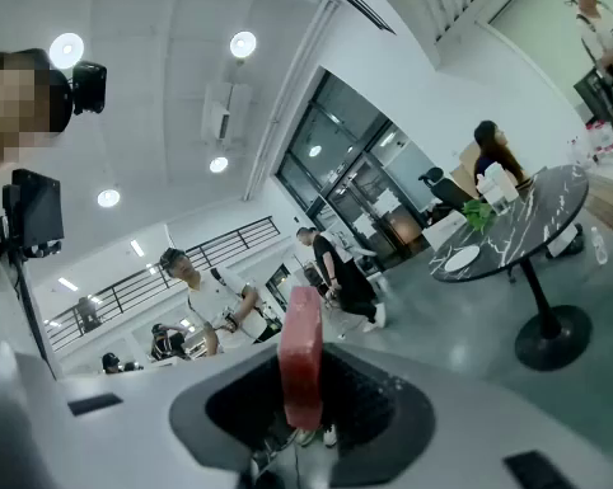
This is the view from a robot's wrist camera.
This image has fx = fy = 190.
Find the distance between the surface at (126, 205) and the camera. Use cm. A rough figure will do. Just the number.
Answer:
434
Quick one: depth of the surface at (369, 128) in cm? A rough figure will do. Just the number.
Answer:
363
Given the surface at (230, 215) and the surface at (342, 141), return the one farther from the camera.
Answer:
surface at (230, 215)
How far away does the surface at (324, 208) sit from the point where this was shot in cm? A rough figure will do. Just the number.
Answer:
549
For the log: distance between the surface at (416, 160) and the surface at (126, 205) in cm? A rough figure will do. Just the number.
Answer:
750
